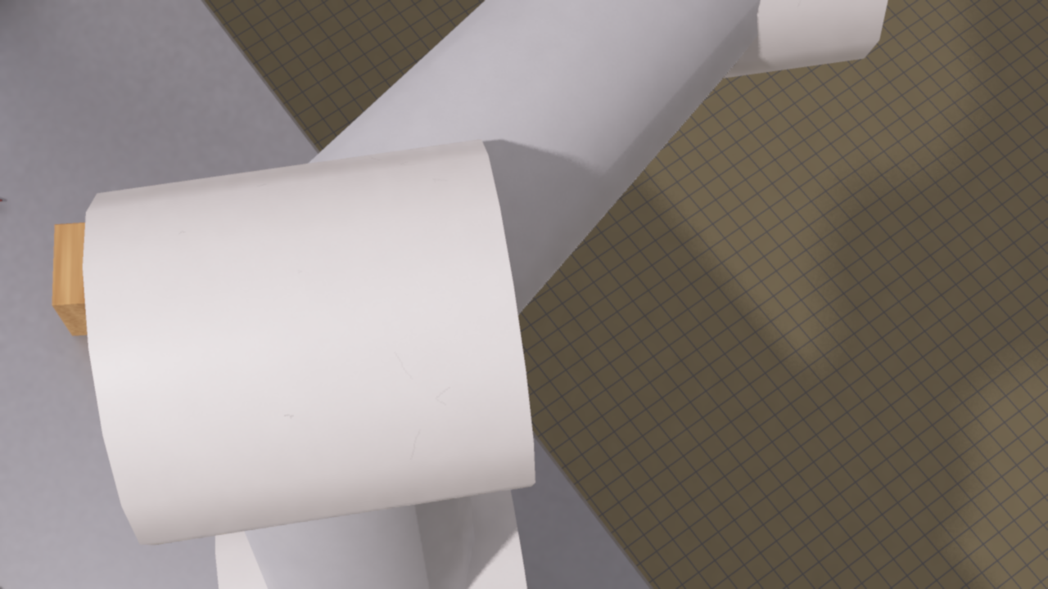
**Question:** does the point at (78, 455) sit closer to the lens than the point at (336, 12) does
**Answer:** yes

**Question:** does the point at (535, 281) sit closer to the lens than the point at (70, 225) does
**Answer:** yes

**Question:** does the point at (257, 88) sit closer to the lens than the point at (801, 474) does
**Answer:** yes

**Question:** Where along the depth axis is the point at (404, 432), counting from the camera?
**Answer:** roughly 469 mm

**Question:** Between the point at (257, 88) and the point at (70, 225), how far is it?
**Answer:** roughly 147 mm

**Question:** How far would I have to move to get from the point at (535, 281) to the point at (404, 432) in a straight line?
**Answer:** roughly 87 mm

